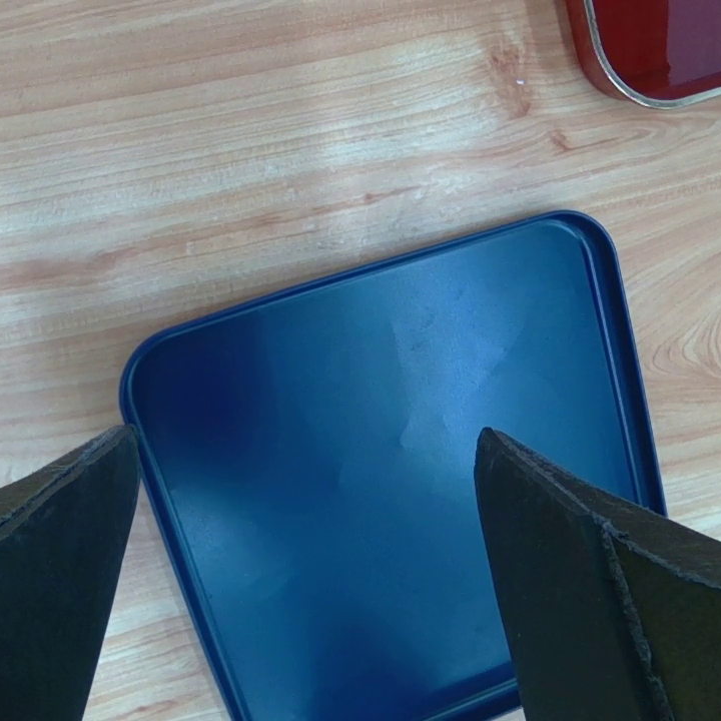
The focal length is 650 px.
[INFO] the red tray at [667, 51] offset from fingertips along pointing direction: 16.4 centimeters
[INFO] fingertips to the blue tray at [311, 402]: 8.8 centimeters
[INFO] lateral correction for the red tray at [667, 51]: right
